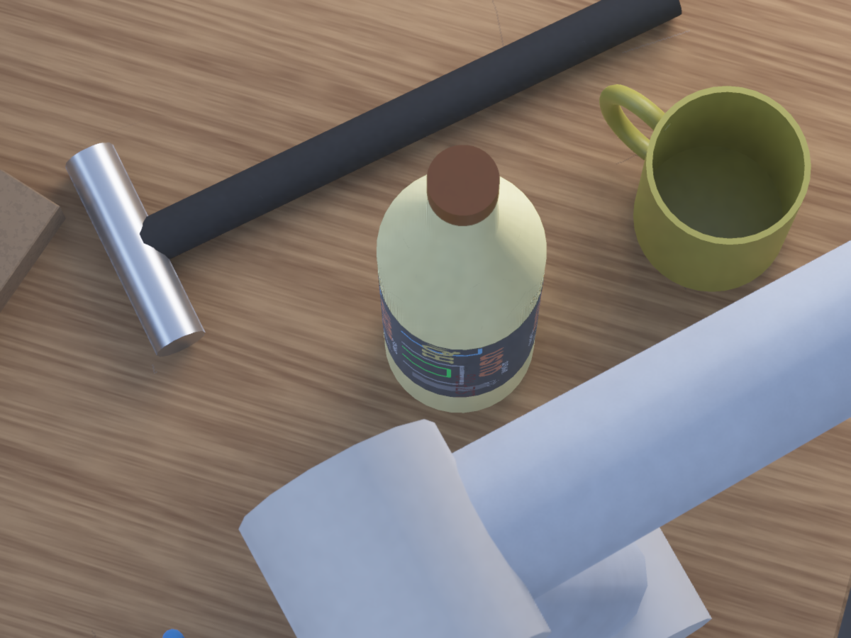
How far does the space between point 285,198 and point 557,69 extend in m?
0.15

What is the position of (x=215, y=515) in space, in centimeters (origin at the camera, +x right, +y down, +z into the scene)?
(-10.5, 9.8, 146.1)

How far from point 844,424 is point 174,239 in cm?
35.1

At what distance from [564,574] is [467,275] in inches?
13.10

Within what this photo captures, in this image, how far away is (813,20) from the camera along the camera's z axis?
1.52 metres

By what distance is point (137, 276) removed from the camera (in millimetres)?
1462

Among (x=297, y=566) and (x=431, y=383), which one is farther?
(x=431, y=383)

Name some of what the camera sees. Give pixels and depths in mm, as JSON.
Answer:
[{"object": "bottle", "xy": [460, 283], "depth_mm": 1261}]

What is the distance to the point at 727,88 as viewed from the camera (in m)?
1.41

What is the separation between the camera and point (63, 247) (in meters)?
1.49

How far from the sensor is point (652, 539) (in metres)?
1.24

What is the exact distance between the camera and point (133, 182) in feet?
4.92

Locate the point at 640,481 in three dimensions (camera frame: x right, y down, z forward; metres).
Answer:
(0.070, 0.053, 0.945)

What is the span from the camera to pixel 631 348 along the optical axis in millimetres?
1478

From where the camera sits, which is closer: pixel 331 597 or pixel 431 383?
pixel 331 597

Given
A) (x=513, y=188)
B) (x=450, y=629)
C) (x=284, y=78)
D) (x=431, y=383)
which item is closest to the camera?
(x=450, y=629)

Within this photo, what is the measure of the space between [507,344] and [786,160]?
0.644 feet

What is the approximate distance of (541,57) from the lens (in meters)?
1.49
